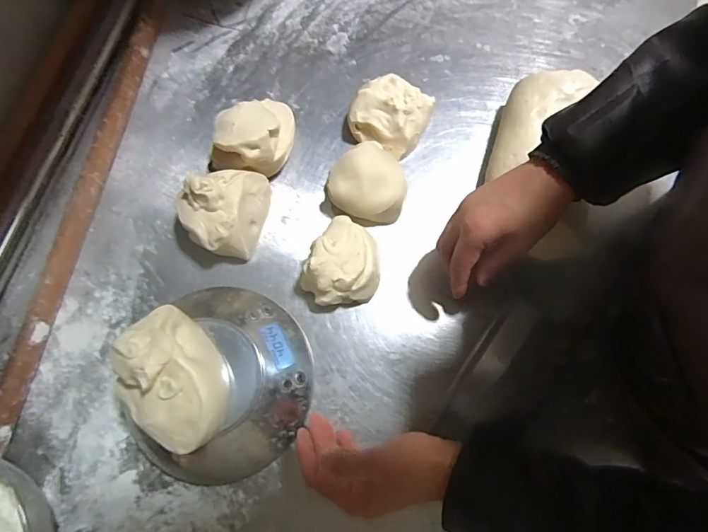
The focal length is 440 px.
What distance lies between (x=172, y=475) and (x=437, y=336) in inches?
12.17

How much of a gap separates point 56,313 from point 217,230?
0.204m

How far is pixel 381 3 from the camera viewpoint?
0.599m

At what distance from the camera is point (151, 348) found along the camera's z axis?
37.3 cm

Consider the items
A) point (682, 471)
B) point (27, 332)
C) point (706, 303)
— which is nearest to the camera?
point (706, 303)

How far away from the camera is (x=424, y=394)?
1.540ft

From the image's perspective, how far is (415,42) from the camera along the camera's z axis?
1.910 feet

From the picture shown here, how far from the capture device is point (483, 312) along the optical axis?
1.596 ft

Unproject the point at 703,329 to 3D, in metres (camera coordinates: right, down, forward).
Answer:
(0.179, 0.032, 0.225)

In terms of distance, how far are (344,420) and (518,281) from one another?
0.241m

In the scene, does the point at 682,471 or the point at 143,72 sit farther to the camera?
the point at 143,72

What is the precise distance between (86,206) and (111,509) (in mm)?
321

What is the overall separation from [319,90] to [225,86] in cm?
12.0

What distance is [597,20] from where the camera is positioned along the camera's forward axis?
0.592 metres

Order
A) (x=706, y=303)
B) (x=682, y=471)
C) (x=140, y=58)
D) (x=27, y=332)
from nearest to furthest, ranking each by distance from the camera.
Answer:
(x=706, y=303) < (x=682, y=471) < (x=27, y=332) < (x=140, y=58)

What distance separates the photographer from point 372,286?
1.567ft

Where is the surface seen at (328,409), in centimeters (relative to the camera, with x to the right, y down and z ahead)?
(-2.6, 15.0, 46.0)

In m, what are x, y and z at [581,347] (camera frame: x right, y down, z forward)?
(0.243, 0.086, 0.471)

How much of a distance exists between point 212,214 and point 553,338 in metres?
0.387

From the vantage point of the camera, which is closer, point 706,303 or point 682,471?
point 706,303

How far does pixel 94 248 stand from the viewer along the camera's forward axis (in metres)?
0.506

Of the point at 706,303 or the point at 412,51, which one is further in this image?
the point at 412,51

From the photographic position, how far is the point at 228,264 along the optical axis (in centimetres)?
50.4
